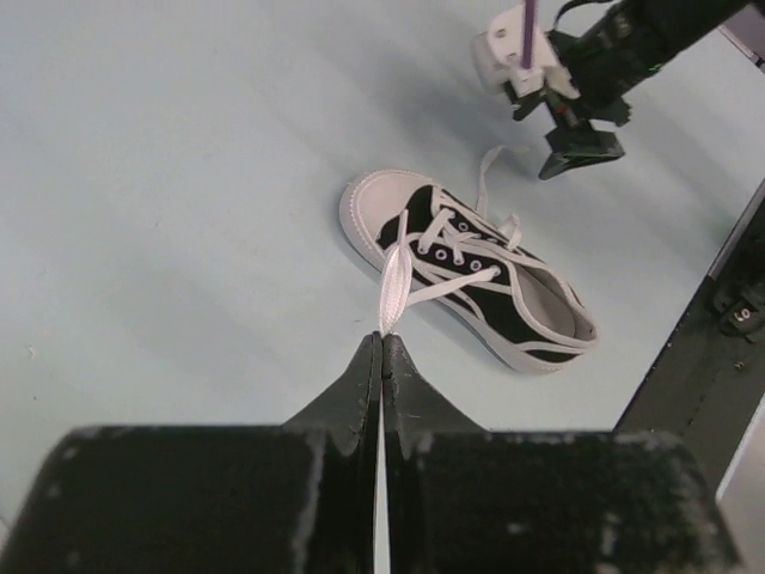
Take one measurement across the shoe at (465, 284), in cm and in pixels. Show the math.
Physical size ≈ 19.4 cm
Edges: (406, 171), (508, 365)
Apparent size = √((508 − 406)² + (365 − 171)²) = 219 px
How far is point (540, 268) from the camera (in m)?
0.38
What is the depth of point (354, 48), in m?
0.46
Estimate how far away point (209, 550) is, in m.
0.03
